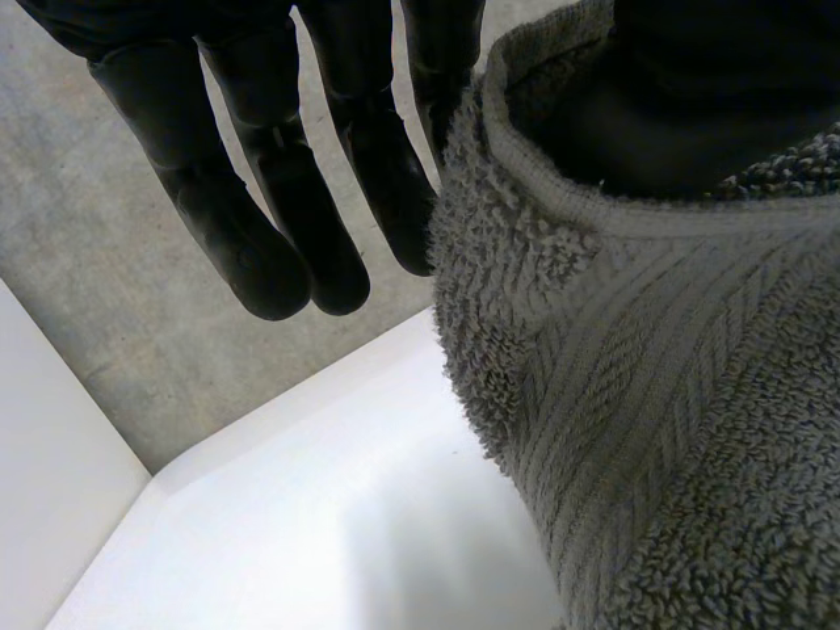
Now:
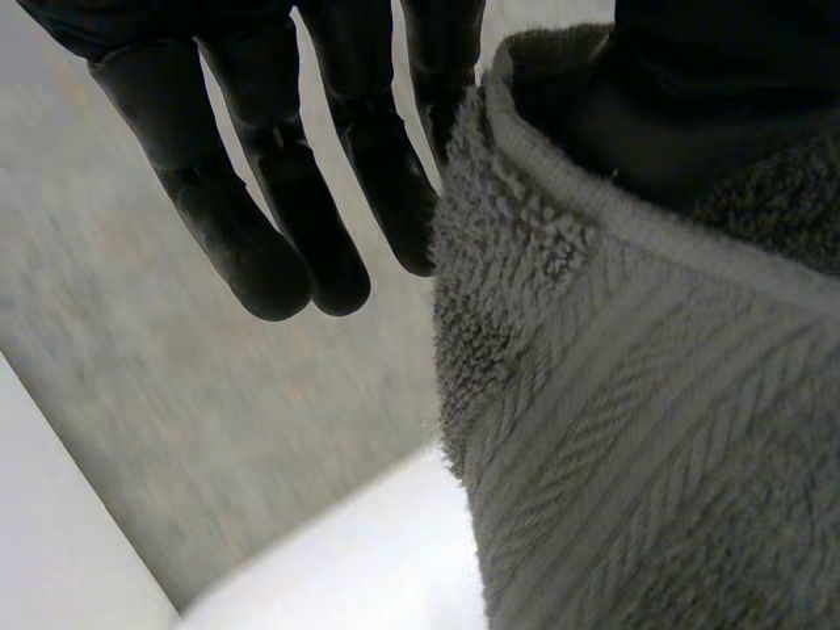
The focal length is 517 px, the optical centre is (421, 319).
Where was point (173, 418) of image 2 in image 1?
[137, 280]
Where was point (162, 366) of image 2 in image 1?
[122, 225]
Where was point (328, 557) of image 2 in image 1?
[297, 417]
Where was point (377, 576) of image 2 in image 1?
[344, 427]
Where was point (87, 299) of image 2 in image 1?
[34, 147]
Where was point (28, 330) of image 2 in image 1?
out of view
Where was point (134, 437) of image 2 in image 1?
[96, 299]
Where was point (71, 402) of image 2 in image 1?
[25, 259]
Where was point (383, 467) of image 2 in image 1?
[356, 341]
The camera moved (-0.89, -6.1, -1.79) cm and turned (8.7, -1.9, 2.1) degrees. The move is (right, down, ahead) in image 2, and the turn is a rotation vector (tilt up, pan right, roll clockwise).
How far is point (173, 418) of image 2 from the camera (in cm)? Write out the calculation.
Match in image 1: (137, 280)
Lens distortion: small
Corrected for the turn = (137, 280) rotated by (-8.7, 1.9, -2.1) degrees = (159, 369)
Parallax in y = 369 - 418 = -49 px
Pixels from centre = 369 - 319 = 50 px
Depth = (focal length * move down - pixels from centre * move ahead) / parallax = (517 * (-6.1) - 50 * (-1.79)) / (-49) = (-3153.7 - (-89.5)) / (-49) = -3064.2 / (-49) = 62.5 cm
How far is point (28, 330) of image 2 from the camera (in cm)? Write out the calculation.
Match in image 1: out of view, so can't triangulate
Estimated depth ≈ 59.1 cm
